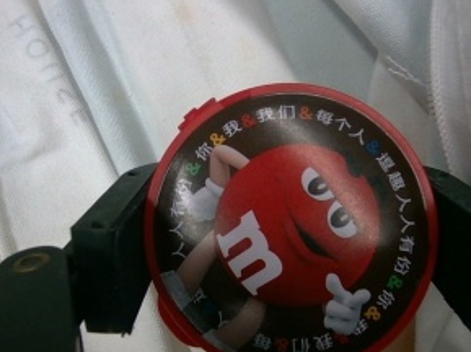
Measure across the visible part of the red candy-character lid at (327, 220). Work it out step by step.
True span ≈ 5.6 cm
Endpoints: (147, 220), (435, 220)
Span in the image = 435 - 147 = 288 px
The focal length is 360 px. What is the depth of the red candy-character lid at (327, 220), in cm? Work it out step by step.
Depth = focal length · true span / span in the image = 360 · 5.6 / 288 = 7.0 cm
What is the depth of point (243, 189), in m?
0.068
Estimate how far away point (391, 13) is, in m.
0.108
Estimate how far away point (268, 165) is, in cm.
6.8
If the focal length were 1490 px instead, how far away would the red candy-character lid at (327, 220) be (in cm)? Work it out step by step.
Depth = focal length · true span / span in the image = 1490 · 5.6 / 288 = 29.0 cm
